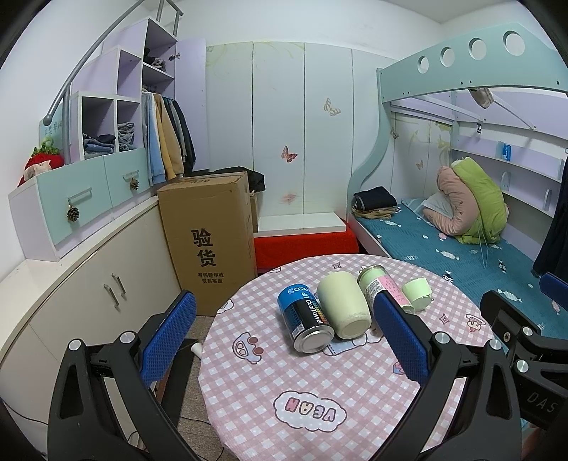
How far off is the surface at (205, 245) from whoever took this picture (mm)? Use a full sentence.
In camera coordinates, the surface at (205, 245) has a depth of 1095 mm.
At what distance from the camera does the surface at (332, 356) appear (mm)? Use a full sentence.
From the lens, the surface at (332, 356) is about 303 mm away.
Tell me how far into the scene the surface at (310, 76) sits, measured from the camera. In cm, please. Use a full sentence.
Measured from the camera, the surface at (310, 76) is 138.3 cm away.
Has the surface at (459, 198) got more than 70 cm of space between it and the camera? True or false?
true
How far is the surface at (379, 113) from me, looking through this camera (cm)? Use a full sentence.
The surface at (379, 113) is at a depth of 151.2 cm.
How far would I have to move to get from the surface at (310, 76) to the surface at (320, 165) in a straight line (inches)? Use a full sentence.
Between the surface at (310, 76) and the surface at (320, 165), the distance is 29.1 in.
